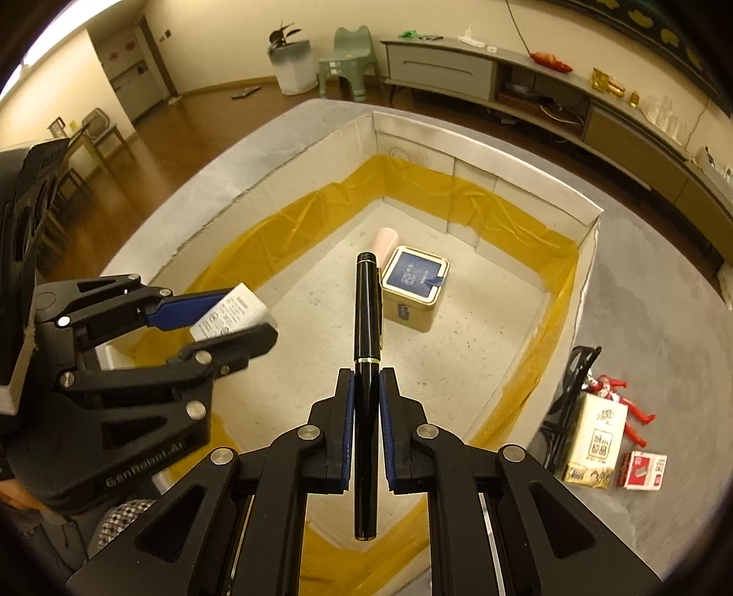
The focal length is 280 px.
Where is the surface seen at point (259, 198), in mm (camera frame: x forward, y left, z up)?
(195, 78, 80)

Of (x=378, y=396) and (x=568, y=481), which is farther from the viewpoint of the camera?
(x=568, y=481)

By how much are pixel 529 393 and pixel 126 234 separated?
200.3 centimetres

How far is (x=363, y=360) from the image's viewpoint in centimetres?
12.4

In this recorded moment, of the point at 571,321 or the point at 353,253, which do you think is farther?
the point at 353,253

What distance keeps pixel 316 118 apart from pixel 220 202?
27.8cm

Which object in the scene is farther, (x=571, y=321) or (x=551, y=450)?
(x=551, y=450)

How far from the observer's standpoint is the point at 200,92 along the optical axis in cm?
280.2

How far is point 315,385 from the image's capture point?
23.6cm

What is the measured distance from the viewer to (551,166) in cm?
34.6

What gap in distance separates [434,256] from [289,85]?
2.346 metres

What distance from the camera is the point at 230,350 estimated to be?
118 mm

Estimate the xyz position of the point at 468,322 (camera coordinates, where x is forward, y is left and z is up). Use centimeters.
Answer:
(24.5, -9.6, -1.7)

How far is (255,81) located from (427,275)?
3.420 m

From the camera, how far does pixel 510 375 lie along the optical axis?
0.210 metres

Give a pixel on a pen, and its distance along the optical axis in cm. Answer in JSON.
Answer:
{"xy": [367, 321], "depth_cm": 13.4}

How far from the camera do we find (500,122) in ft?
4.055

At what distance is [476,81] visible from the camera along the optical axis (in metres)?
0.990
